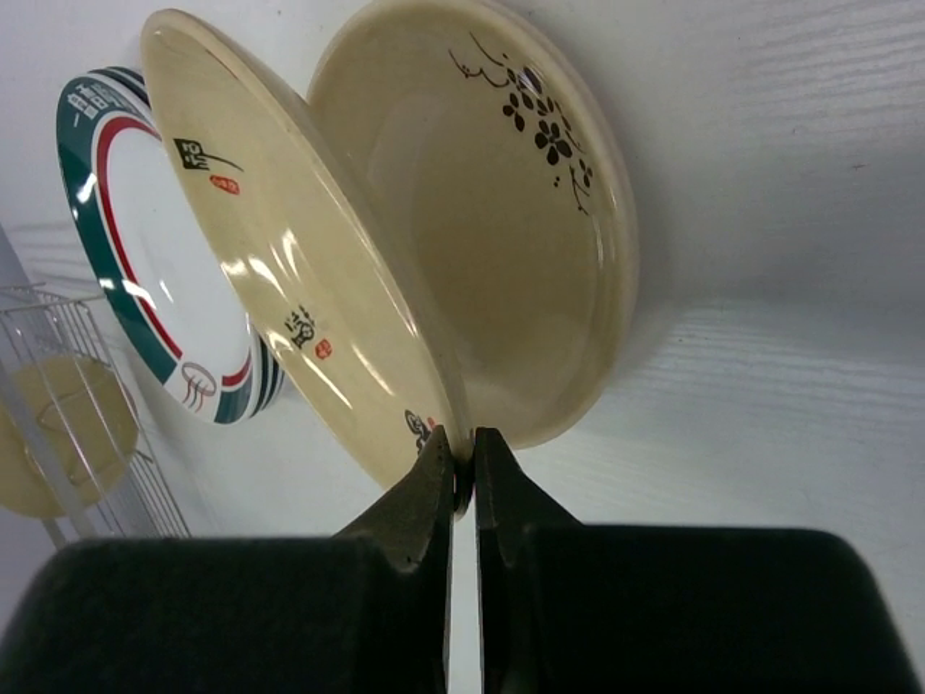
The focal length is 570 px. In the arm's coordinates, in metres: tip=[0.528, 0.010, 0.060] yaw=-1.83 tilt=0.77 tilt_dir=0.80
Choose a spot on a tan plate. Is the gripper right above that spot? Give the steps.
Tan plate: at (477, 136)
Going straight down, the gripper lands at: (574, 357)
Offset right in the picture ≈ -0.042 m
Offset up in the picture ≈ 0.065 m
Picture right, in the arm's axes = (cos(yaw), sin(yaw)) = (cos(-1.83), sin(-1.83)) = (-0.256, -0.967)
Picture up, in the arm's axes = (-sin(yaw), cos(yaw)) = (0.967, -0.256)
Move = offset right × picture right + offset up × picture up = -0.042 × (-0.256, -0.967) + 0.065 × (0.967, -0.256) = (0.074, 0.024) m
Target = tip + move = (0.528, 0.010) + (0.074, 0.024) = (0.602, 0.034) m
Length of the move = √(0.074² + 0.024²) = 0.078 m
Lined up (within 0.02 m)? 0.078 ≥ 0.02, so no
